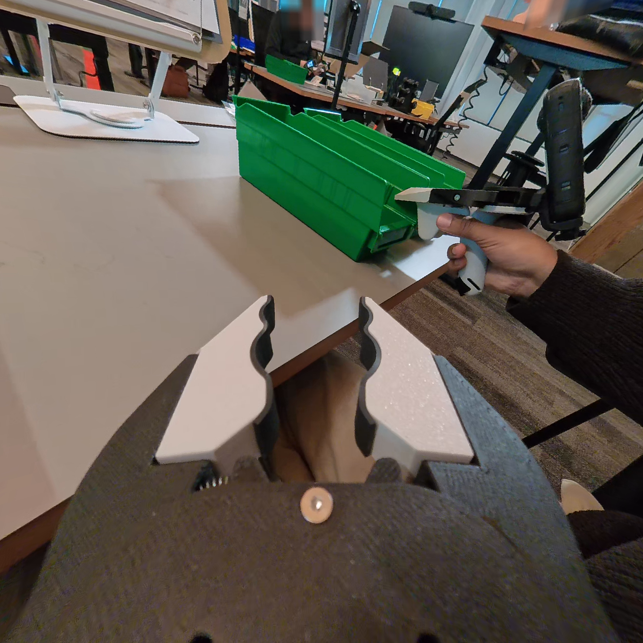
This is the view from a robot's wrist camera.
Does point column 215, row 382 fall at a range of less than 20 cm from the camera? Yes
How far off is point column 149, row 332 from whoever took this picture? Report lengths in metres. 0.198 m
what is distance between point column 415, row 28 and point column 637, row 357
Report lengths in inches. 285.1 in
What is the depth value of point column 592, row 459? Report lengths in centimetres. 118.0 cm
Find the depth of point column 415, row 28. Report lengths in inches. 193.0 in
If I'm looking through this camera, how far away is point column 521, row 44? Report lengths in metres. 1.264 m
